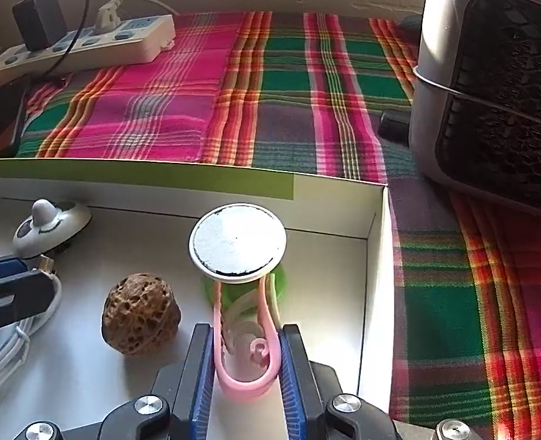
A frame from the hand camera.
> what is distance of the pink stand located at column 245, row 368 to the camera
Somewhere near 0.111 m.
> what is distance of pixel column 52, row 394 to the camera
Somewhere near 0.116 m.
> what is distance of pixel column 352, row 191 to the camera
Somewhere near 0.142 m.
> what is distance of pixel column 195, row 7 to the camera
Somewhere near 0.412 m.
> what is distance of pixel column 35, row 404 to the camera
Somewhere near 0.112 m.
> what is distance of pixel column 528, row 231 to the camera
Somewhere near 0.167 m.
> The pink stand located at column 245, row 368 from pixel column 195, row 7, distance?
Roughly 0.456 m.
